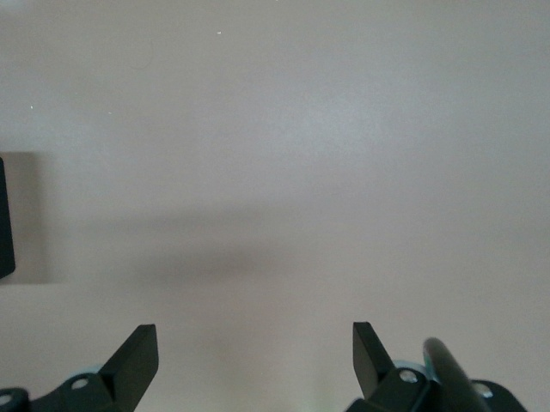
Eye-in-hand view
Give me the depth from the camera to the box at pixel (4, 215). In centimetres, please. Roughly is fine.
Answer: 61 cm
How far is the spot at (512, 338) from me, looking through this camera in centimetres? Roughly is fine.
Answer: 64 cm
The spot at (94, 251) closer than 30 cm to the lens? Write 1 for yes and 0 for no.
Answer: 0
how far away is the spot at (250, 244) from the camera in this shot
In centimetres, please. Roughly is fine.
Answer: 62 cm
